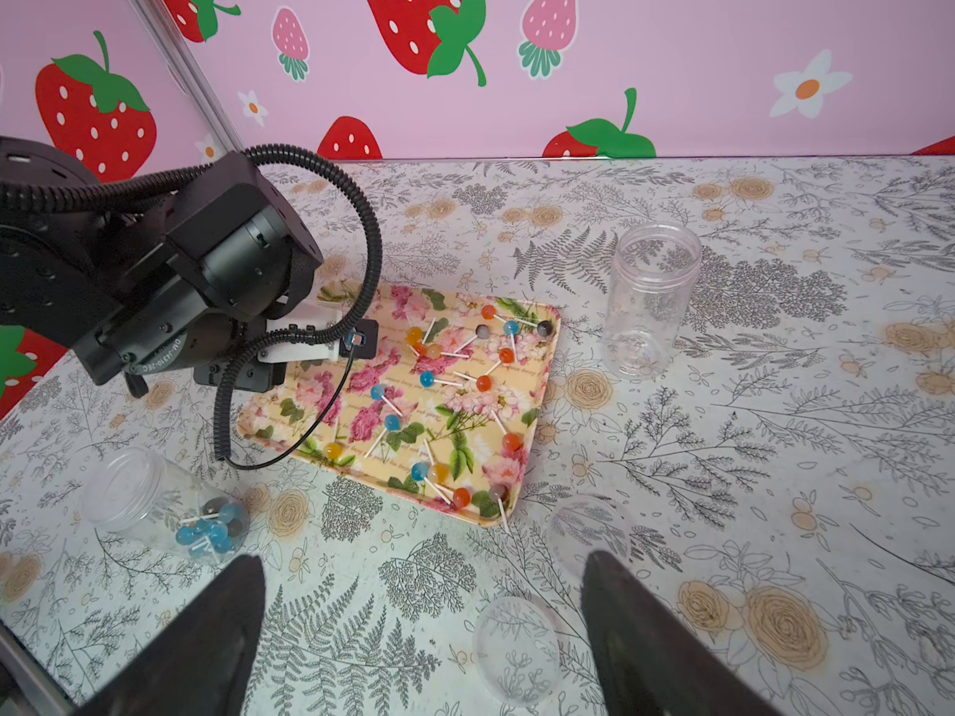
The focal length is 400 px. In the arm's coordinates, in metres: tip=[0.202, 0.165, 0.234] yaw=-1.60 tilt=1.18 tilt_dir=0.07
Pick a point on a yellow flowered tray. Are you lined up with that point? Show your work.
Yellow flowered tray: pixel (448, 421)
Where the gripper would land if lowered vertically: (507, 667)
Error right in the image ~ -0.030 m
Error up in the image ~ 0.172 m
Image right, in the arm's axes = (cos(yaw), sin(yaw)) = (cos(-1.60), sin(-1.60)) = (-0.029, -1.000)
Image up, in the arm's axes = (-sin(yaw), cos(yaw)) = (1.000, -0.029)
Move = error right * image right + error up * image up = -0.030 * (-0.029, -1.000) + 0.172 * (1.000, -0.029) = (0.173, 0.025) m
Target = tip + move = (0.202, 0.165) + (0.173, 0.025) = (0.375, 0.190) m
Distance to move = sqrt(0.173**2 + 0.025**2) = 0.175 m
Lined up (within 0.02 m)? 0.175 >= 0.02, so no
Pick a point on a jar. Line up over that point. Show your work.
Jar: pixel (655, 269)
Where the gripper would land if lowered vertically: (507, 667)
Error right in the image ~ 0.144 m
Error up in the image ~ 0.209 m
Image right, in the arm's axes = (cos(yaw), sin(yaw)) = (cos(-1.60), sin(-1.60)) = (-0.029, -1.000)
Image up, in the arm's axes = (-sin(yaw), cos(yaw)) = (1.000, -0.029)
Move = error right * image right + error up * image up = 0.144 * (-0.029, -1.000) + 0.209 * (1.000, -0.029) = (0.205, -0.150) m
Target = tip + move = (0.202, 0.165) + (0.205, -0.150) = (0.407, 0.015) m
Distance to move = sqrt(0.205**2 + (-0.150)**2) = 0.254 m
Lined up to begin with (within 0.02 m)? 0.254 >= 0.02, so no
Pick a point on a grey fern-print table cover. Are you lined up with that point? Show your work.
Grey fern-print table cover: pixel (798, 468)
Where the gripper would land if lowered vertically: (507, 667)
Error right in the image ~ 0.219 m
Error up in the image ~ 0.103 m
Image right, in the arm's axes = (cos(yaw), sin(yaw)) = (cos(-1.60), sin(-1.60)) = (-0.029, -1.000)
Image up, in the arm's axes = (-sin(yaw), cos(yaw)) = (1.000, -0.029)
Move = error right * image right + error up * image up = 0.219 * (-0.029, -1.000) + 0.103 * (1.000, -0.029) = (0.097, -0.222) m
Target = tip + move = (0.202, 0.165) + (0.097, -0.222) = (0.299, -0.057) m
Distance to move = sqrt(0.097**2 + (-0.222)**2) = 0.242 m
Lined up (within 0.02 m)? 0.242 >= 0.02, so no
